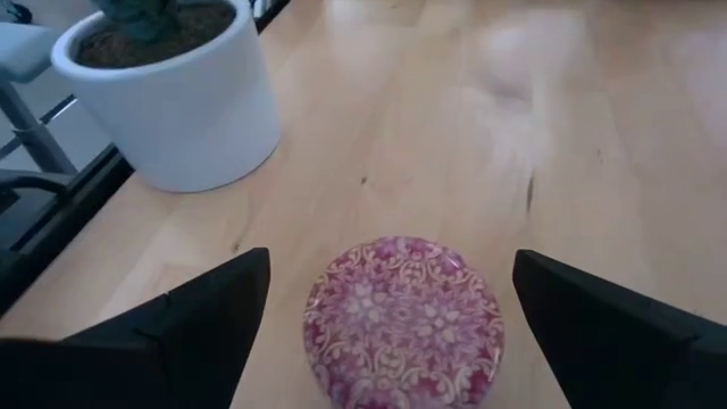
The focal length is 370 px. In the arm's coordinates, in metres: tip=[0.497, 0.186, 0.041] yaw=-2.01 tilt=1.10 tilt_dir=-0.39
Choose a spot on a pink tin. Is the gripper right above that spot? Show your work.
Pink tin: pixel (403, 322)
Where the gripper would land: (397, 288)
Offset right in the picture ~ 0.001 m
Offset up in the picture ~ -0.012 m
Picture right, in the arm's axes = (cos(yaw), sin(yaw)) = (cos(-2.01), sin(-2.01)) = (-0.425, -0.905)
Picture up, in the arm's axes = (-sin(yaw), cos(yaw)) = (0.905, -0.425)
Move = offset right * picture right + offset up * picture up = 0.001 * (-0.425, -0.905) + (-0.012) * (0.905, -0.425) = (-0.011, 0.004) m
New position = tip + move = (0.497, 0.186) + (-0.011, 0.004) = (0.486, 0.190) m
Distance to move = sqrt((-0.011)**2 + 0.004**2) = 0.012 m
Lined up (within 0.02 m)? 0.012 < 0.02, so yes
